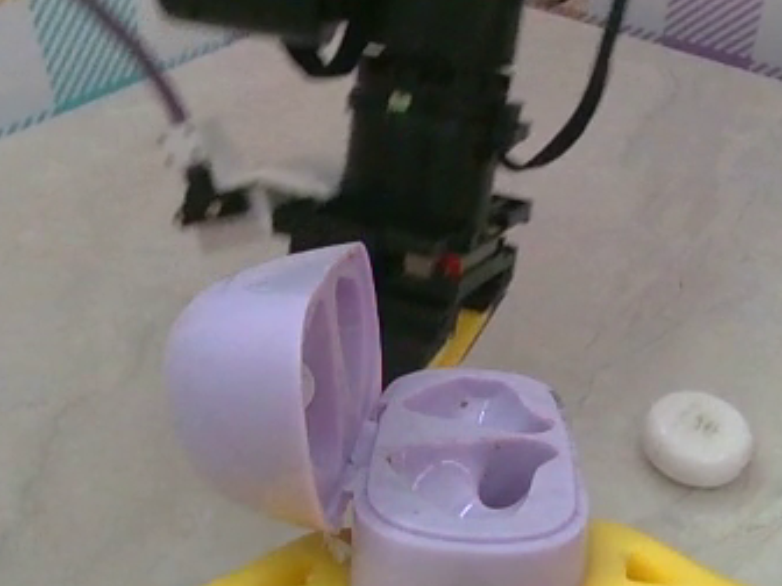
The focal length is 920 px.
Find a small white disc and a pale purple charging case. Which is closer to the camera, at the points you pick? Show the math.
Small white disc: at (697, 436), depth: about 40.6 cm
Pale purple charging case: at (450, 470), depth: about 8.5 cm
Comparison: 8.5 < 40.6
Closer: pale purple charging case
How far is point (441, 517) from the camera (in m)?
0.074
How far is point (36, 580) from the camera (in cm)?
36.2
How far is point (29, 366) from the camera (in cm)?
46.1
